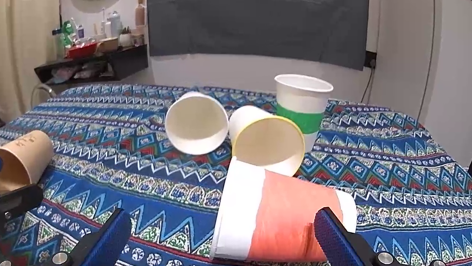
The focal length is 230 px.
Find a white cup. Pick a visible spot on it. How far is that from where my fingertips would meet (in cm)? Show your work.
Where the fingertips would meet: pixel (221, 209), depth ≈ 12.9 cm
White cup: pixel (196, 121), depth ≈ 28.1 cm
Ahead = object depth − fingertip depth = 28.1 − 12.9 = 15.2 cm
Right of the fingertips ≈ -2.9 cm
Down from the fingertips ≈ -6.7 cm
Straight-line distance = √(ahead² + right² + down²) = √(15.2² + (-2.9)² + (-6.7)²) = 16.9 cm
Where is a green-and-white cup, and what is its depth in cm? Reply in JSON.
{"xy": [301, 96], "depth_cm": 24.1}
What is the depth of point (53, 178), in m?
0.23
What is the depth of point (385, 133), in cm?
33.1
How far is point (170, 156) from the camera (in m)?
0.28
